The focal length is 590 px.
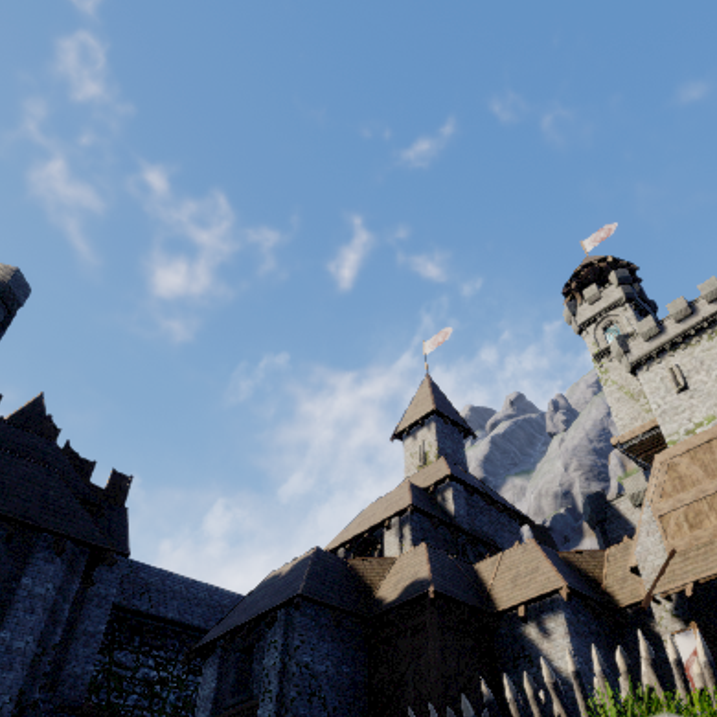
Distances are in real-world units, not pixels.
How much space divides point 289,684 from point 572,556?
39.6ft

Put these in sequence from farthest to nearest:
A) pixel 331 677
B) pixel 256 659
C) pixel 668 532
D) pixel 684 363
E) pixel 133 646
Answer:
pixel 684 363 > pixel 133 646 > pixel 256 659 > pixel 331 677 > pixel 668 532

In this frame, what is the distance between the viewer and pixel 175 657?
30.7 meters

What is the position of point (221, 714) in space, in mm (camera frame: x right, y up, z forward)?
(-4485, -11853, 19078)

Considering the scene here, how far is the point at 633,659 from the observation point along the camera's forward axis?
18.3 metres

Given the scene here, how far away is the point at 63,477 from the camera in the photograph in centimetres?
2257

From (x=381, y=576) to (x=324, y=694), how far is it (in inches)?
213

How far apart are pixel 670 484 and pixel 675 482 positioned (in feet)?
0.56

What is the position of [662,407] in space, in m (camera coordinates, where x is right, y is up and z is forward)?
(22.20, -3.64, 41.41)

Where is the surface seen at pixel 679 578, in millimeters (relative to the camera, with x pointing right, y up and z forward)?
(8804, -6033, 15281)

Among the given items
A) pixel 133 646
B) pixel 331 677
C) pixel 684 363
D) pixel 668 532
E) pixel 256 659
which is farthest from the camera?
pixel 684 363

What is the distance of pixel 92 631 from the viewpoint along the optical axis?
22644 mm

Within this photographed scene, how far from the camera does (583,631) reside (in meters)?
18.2

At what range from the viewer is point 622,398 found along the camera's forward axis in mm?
47612

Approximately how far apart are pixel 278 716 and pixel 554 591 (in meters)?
9.28

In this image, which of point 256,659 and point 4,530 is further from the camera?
point 256,659

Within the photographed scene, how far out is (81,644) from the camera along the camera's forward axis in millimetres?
22153

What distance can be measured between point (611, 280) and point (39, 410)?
1892 inches

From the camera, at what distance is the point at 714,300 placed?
137ft

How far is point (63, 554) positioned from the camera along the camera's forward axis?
17752 millimetres

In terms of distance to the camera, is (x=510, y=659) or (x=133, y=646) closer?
(x=510, y=659)

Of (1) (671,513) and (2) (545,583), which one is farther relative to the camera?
(2) (545,583)

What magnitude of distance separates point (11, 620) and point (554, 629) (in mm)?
15814
